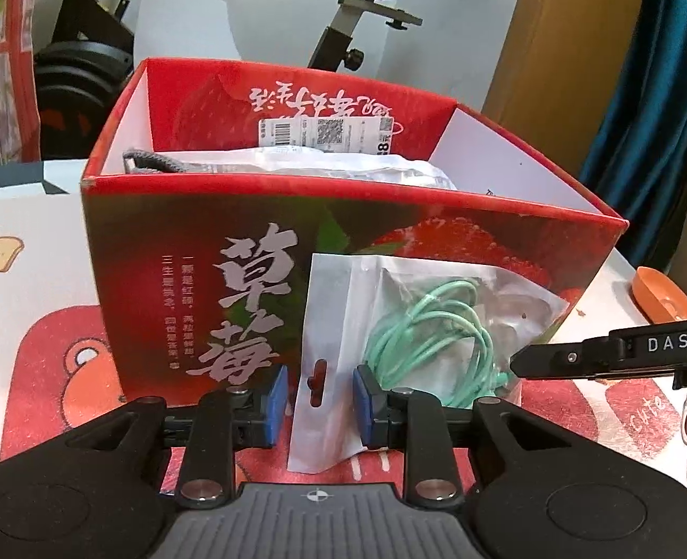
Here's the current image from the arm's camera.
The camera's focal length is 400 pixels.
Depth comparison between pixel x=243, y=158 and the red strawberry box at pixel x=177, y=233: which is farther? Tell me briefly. I'd go with pixel x=243, y=158.
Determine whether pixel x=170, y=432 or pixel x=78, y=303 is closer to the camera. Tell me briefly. Pixel x=170, y=432 is in front.
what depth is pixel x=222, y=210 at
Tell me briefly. It's about 11.9 centimetres away.
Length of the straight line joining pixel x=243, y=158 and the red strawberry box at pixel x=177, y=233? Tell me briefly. approx 19.2 centimetres
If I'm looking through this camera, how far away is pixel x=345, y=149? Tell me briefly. 35.8 centimetres from the camera.
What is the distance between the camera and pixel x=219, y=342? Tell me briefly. That's 15.8 centimetres.
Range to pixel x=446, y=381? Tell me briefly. I'd say 17.5 centimetres.
